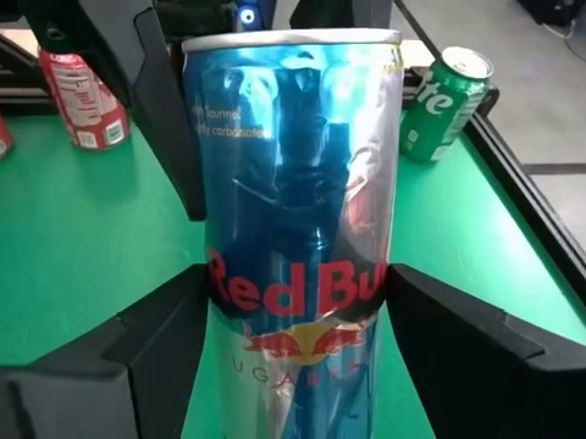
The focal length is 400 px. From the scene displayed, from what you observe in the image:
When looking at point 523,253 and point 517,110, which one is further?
point 517,110

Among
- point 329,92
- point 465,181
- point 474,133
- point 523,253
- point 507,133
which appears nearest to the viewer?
point 329,92

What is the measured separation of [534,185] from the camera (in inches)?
19.38

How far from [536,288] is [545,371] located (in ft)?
1.367

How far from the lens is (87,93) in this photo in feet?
1.165

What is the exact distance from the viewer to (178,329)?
0.251 ft

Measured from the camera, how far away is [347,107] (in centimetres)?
7.9

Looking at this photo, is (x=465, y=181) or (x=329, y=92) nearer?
(x=329, y=92)

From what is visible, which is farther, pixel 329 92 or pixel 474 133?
pixel 474 133

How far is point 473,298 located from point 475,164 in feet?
1.580

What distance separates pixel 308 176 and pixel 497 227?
439 mm

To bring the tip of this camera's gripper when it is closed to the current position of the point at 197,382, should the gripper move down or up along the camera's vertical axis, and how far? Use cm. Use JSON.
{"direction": "down", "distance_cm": 10.7}

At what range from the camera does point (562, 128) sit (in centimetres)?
212.6

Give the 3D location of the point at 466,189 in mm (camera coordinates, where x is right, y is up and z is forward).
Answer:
(207, 36, 486)

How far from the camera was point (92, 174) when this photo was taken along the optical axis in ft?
1.304

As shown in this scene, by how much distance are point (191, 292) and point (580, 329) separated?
439 mm

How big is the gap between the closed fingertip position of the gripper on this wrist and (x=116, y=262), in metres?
0.286

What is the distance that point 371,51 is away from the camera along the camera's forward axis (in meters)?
0.078

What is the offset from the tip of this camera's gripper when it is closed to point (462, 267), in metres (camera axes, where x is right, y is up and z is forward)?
(0.167, -0.031, 0.304)

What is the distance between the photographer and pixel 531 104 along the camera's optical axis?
222.2 cm

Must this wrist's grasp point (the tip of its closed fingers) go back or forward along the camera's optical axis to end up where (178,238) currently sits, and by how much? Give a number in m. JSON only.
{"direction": "forward", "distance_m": 0.263}

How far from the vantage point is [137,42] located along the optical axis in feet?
0.304

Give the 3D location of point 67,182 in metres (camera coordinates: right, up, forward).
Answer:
(-0.228, 0.038, 0.387)

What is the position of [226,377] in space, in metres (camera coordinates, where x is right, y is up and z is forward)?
(-0.018, -0.042, 0.106)

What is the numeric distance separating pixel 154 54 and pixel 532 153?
222.4 centimetres

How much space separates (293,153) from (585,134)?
258.5 cm

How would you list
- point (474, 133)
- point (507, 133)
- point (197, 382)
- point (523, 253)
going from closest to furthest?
point (197, 382) < point (523, 253) < point (474, 133) < point (507, 133)
